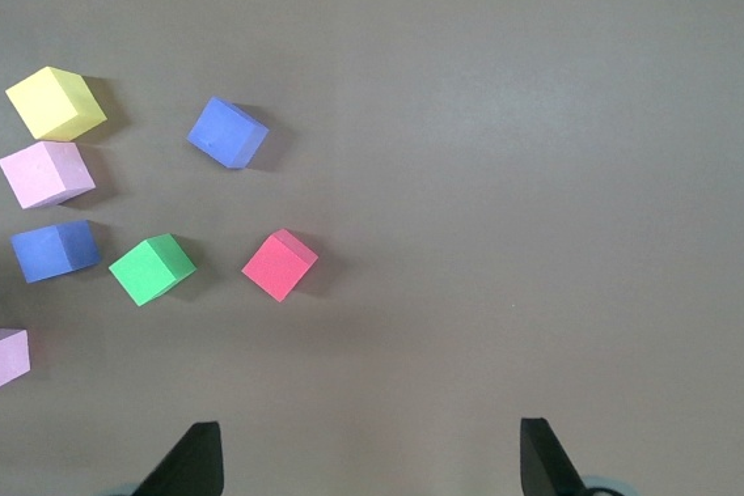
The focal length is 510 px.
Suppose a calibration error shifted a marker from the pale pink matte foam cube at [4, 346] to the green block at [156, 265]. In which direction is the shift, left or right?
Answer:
right
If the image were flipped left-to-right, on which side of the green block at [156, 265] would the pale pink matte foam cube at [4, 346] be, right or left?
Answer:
right
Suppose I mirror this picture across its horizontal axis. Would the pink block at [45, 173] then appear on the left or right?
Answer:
left
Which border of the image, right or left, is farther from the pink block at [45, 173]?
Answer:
right
